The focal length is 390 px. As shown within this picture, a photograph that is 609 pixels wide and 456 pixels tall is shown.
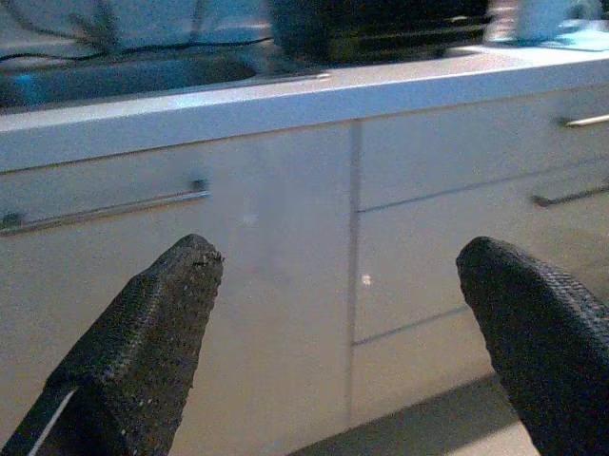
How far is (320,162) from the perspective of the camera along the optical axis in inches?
18.19

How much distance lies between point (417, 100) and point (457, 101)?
2.28 inches

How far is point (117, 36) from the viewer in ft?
2.485

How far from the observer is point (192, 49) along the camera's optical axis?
0.801m

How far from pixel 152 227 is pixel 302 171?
179mm

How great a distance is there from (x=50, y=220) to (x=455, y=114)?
47.3 centimetres

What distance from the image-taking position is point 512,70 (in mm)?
489

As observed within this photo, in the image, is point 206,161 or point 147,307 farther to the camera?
point 206,161

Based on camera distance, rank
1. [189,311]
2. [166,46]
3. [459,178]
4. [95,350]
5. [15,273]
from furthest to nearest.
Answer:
[166,46] → [459,178] → [15,273] → [189,311] → [95,350]

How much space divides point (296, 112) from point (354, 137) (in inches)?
3.27

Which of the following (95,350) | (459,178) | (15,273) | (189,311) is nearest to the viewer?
(95,350)

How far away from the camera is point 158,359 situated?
68 millimetres

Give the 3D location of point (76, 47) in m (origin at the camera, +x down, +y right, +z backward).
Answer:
(-0.350, -0.442, -0.747)

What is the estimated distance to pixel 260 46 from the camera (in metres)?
0.844

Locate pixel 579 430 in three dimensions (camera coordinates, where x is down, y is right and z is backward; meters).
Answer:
(0.032, 0.043, -0.061)

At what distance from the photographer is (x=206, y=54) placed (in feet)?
2.500

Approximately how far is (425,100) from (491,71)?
3.83 inches

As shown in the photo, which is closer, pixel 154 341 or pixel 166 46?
pixel 154 341

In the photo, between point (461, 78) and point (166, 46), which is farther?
point (166, 46)

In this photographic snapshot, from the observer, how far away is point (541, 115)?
54.4cm

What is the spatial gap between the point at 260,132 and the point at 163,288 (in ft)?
1.167

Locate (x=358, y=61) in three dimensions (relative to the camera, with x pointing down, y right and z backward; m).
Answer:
(-0.239, 0.075, -0.552)

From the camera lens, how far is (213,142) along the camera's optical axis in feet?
1.314
